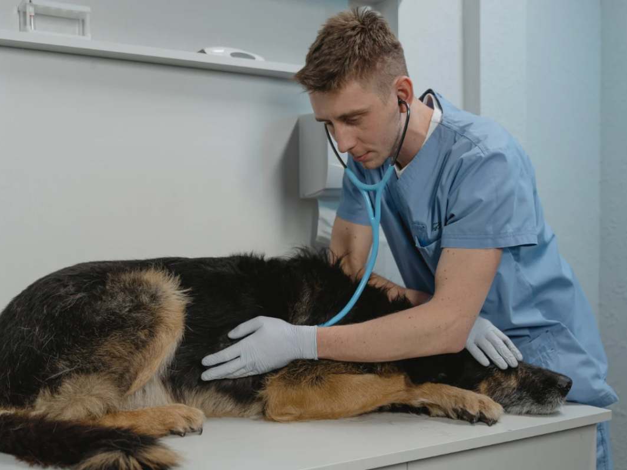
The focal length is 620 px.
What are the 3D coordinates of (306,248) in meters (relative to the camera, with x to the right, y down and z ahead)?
(-0.02, 0.04, 1.62)

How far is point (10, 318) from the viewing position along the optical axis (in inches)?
49.5

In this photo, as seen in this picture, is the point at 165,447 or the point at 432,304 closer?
the point at 165,447

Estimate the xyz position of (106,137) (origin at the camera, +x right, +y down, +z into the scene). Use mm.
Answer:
(-595, -280, 1768)

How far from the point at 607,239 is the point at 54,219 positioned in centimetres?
212

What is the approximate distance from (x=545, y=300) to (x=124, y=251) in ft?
3.85

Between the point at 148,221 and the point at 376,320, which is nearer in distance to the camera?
the point at 376,320

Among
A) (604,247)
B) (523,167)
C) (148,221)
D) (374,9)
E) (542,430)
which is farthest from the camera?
(604,247)

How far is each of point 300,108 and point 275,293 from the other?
2.70 feet

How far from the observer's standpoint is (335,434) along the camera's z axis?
1.22m

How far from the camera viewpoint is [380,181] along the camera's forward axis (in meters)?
1.53

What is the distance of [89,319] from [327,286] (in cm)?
56

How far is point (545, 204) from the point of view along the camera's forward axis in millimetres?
2467

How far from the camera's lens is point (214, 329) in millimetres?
1392

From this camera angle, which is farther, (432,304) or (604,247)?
(604,247)

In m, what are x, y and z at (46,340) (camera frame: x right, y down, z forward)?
(-0.52, 0.21, 1.21)

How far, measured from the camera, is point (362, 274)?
1688 mm

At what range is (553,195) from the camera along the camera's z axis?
2498 mm

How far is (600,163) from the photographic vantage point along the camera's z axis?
2.60 metres

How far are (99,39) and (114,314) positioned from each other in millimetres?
884

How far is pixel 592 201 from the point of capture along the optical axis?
259 cm

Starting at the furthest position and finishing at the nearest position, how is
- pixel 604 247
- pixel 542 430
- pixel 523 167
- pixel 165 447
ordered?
1. pixel 604 247
2. pixel 523 167
3. pixel 542 430
4. pixel 165 447

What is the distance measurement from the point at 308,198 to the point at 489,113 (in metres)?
0.75
